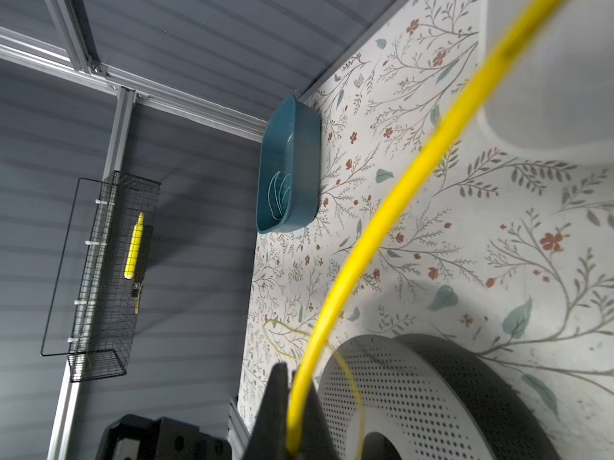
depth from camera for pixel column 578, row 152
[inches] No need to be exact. ~6 in
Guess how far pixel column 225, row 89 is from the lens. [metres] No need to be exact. ~0.67 m
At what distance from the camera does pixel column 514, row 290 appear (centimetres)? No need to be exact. ~22 cm
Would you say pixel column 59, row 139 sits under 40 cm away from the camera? no
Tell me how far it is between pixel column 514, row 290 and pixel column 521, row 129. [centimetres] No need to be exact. ~11 cm
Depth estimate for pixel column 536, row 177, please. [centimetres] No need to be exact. ~22 cm
